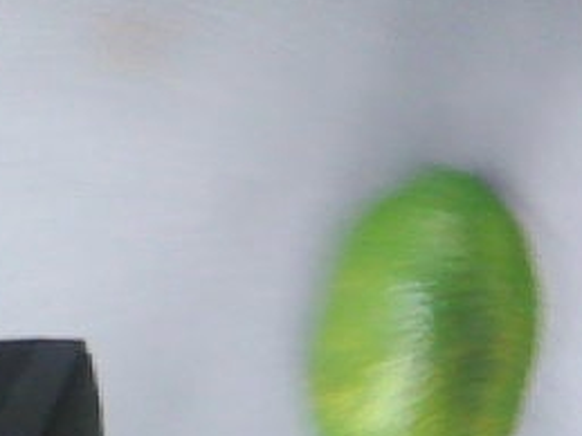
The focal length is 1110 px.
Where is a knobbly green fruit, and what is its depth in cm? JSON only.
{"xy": [421, 358], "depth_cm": 26.8}
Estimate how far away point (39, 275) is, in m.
0.297
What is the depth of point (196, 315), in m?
0.296
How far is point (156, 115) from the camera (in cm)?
29.5
